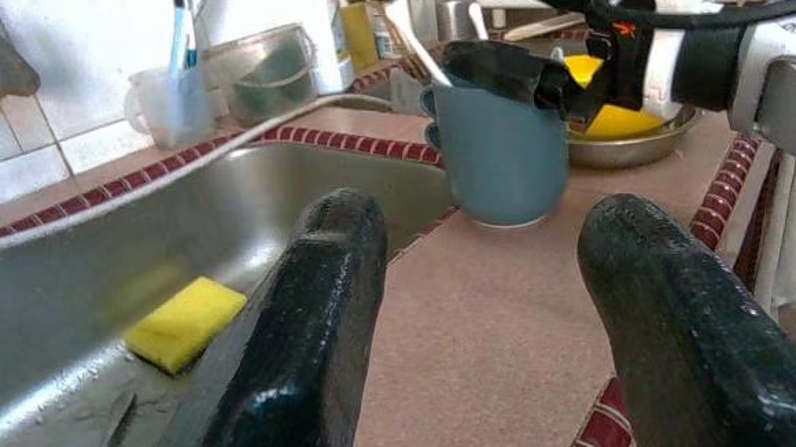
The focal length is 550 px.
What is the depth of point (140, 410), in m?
0.469
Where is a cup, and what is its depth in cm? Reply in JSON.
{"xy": [501, 147], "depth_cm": 32.5}
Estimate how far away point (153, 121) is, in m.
0.577
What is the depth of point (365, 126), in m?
0.585
